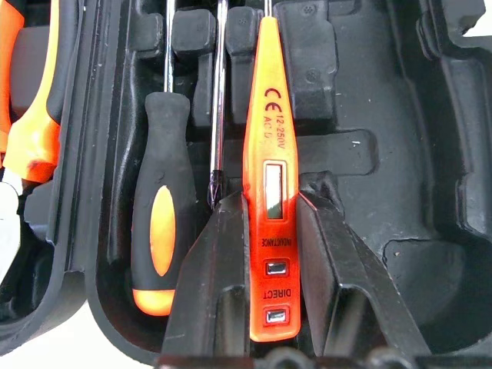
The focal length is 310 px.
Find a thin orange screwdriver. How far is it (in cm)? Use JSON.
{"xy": [270, 165], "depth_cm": 9.5}
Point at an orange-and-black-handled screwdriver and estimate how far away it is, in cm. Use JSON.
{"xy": [158, 223], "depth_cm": 10.8}
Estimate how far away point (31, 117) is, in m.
0.122
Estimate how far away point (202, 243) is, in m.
0.071
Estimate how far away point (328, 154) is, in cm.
12.3
